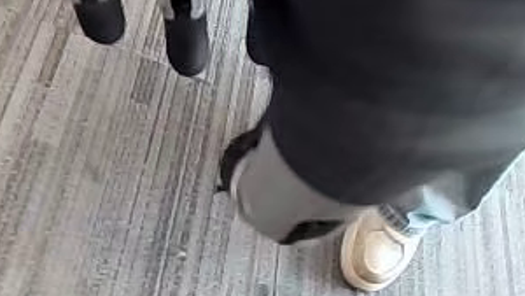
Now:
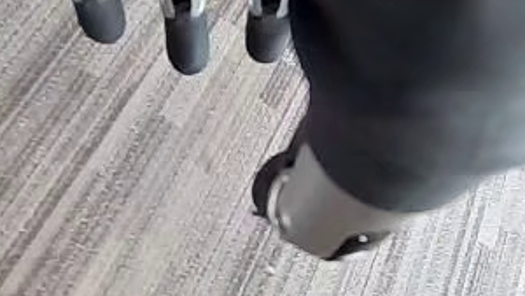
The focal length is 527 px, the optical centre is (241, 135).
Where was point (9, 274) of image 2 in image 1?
out of view
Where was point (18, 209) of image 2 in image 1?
out of view
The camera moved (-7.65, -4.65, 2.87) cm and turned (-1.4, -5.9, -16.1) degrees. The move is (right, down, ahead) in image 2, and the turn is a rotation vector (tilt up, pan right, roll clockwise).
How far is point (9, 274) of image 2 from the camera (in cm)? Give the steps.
In image 1: out of view, so can't triangulate
Estimated depth ≈ 51.6 cm
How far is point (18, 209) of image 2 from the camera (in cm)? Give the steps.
In image 1: out of view, so can't triangulate
Estimated depth ≈ 53.5 cm
